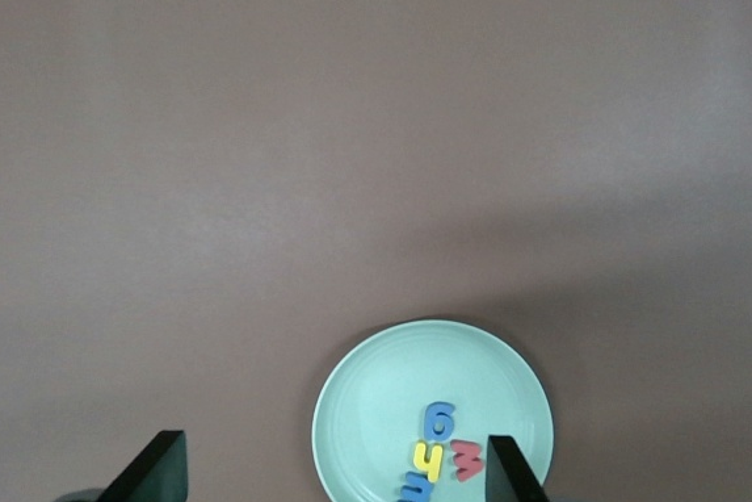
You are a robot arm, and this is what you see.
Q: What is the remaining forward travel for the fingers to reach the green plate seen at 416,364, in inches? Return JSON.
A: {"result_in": 10.7}
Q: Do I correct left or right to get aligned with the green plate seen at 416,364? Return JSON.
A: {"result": "right"}
